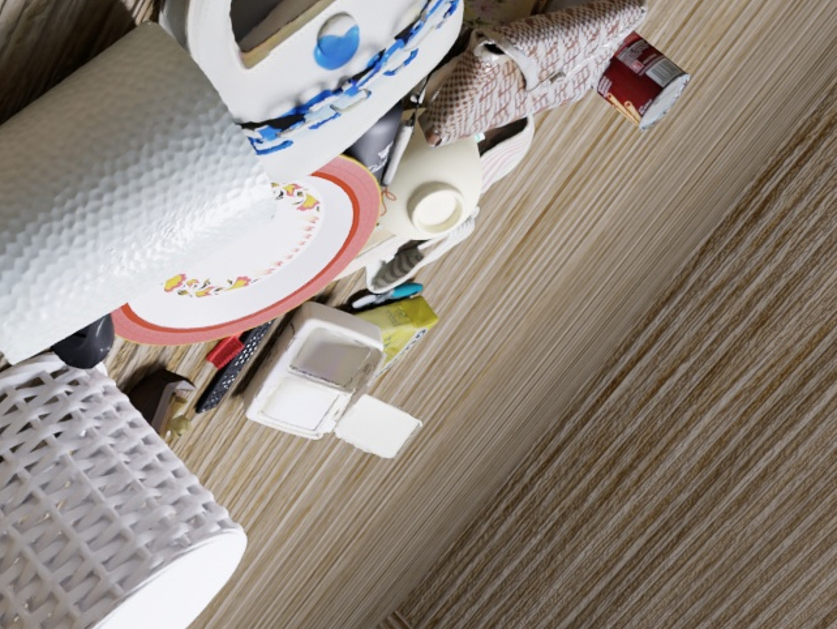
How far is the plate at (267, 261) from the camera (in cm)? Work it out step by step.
Endpoints: (131, 342), (364, 167)
Physical span ≈ 22.0 cm
Span in the image = sqrt((364 - 131)^2 + (342 - 167)^2) = 291 px
Focal length ≈ 1200 px
Distance from the camera = focal length * physical span / span in the image = 1200 * 22.0 / 291 = 90.7 cm
